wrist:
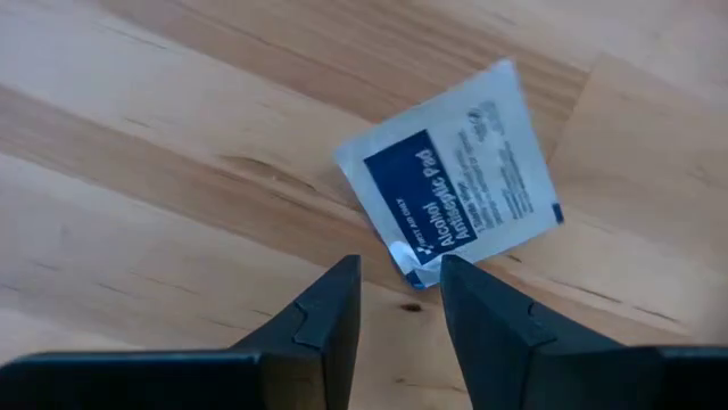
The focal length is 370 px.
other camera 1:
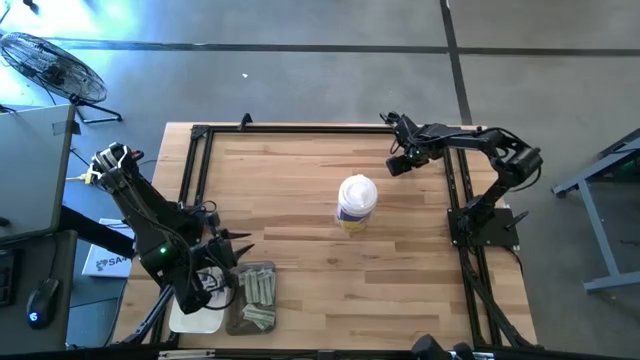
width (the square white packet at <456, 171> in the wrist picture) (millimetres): 54
